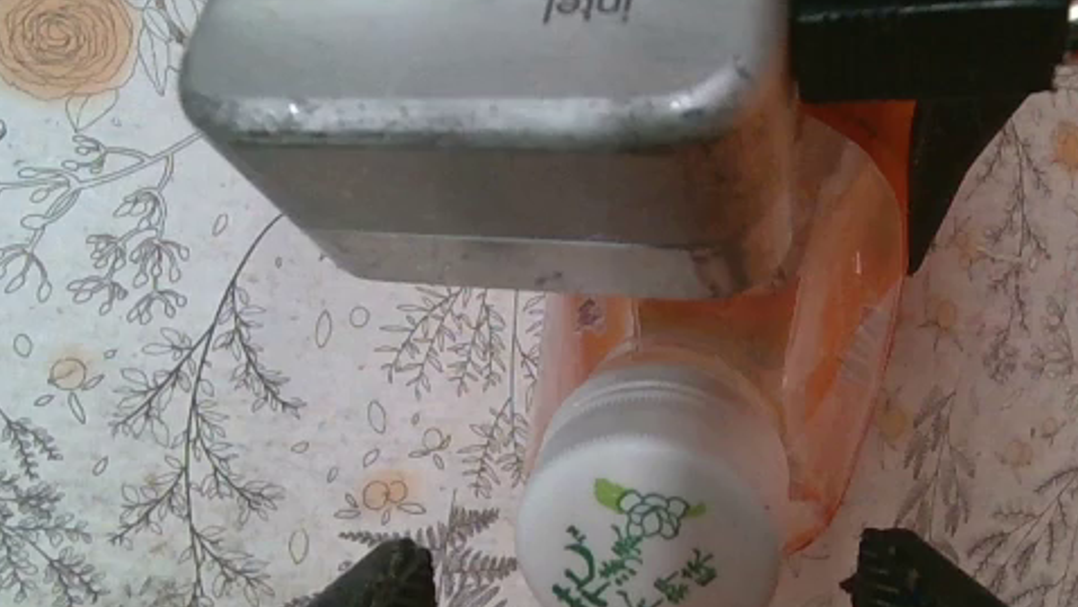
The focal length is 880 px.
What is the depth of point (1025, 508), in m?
0.356
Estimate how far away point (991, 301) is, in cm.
34.9
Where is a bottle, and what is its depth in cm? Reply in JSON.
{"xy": [697, 423], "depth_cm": 9.3}
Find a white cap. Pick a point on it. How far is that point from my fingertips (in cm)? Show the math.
Where the fingertips would meet: at (646, 573), depth: about 9.6 cm
White cap: at (652, 513), depth: about 9.1 cm
Forward = object depth - fingertip depth = 9.1 - 9.6 = -0.5 cm
Right of the fingertips: about 0.1 cm
Down from the fingertips: about -0.8 cm
Total distance = sqrt(forward^2 + right^2 + down^2) = sqrt((-0.5)^2 + 0.1^2 + (-0.8)^2) = 0.9 cm
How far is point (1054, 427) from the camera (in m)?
0.361
